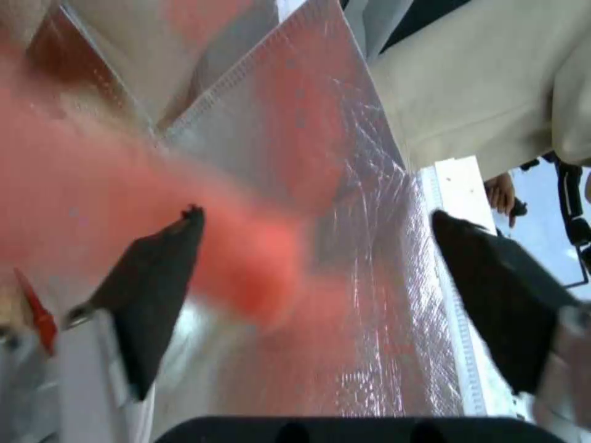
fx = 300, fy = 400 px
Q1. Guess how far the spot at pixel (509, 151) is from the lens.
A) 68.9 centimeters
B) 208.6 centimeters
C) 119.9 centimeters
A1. A

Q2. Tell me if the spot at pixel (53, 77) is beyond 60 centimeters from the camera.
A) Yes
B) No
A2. B

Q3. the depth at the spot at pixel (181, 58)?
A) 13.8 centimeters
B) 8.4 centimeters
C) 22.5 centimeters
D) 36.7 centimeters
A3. C

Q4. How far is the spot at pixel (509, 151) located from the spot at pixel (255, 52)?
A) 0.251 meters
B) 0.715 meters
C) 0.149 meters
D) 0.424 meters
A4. B

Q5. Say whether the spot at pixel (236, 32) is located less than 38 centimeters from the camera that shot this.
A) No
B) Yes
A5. B

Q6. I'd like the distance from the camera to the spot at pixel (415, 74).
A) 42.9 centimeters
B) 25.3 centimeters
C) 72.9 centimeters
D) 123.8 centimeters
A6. C

